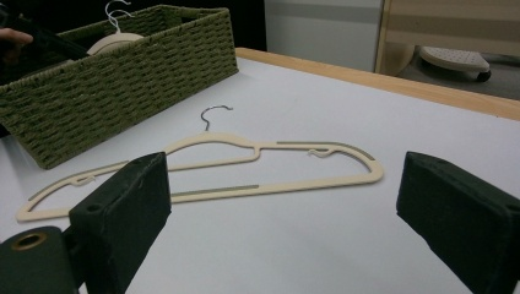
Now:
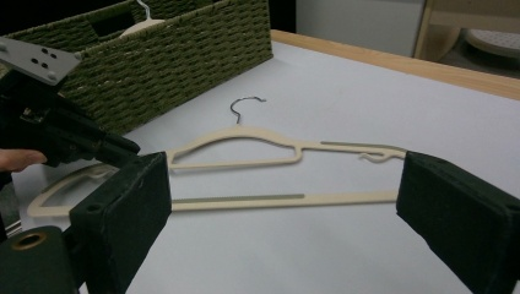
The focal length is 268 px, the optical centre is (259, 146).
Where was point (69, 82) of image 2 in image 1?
[45, 96]
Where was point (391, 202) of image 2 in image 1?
[332, 189]
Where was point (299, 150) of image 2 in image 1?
[258, 149]
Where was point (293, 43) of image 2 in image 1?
[257, 59]
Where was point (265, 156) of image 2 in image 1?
[228, 156]
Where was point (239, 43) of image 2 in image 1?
[206, 59]
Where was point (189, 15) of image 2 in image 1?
[158, 35]
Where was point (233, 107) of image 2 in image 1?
[203, 115]
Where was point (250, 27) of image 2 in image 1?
[216, 45]
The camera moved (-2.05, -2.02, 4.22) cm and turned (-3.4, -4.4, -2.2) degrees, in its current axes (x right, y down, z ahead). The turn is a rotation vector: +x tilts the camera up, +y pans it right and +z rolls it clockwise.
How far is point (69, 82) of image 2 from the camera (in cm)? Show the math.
Match in image 1: (45, 96)
Lens distortion: small
Corrected for the turn = (45, 96) rotated by (3.4, 4.4, 2.2) degrees = (77, 75)
Shift in x = 77 - 69 = 8 px, too small to triangulate
Depth ≈ 31.1 cm
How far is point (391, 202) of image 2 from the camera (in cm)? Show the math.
Match in image 1: (332, 189)
Lens distortion: small
Corrected for the turn = (332, 189) rotated by (3.4, 4.4, 2.2) degrees = (352, 177)
Shift in x = 352 - 391 = -39 px
Pixels from centre = 352 - 259 = 93 px
Depth = (focal length · move right - pixels from centre · move ahead) / shift = (268 · (-2.05) - 93 · 4.22) / (-39) = (-549.4 - 392.46) / (-39) = -941.86 / (-39) = 24.2 cm
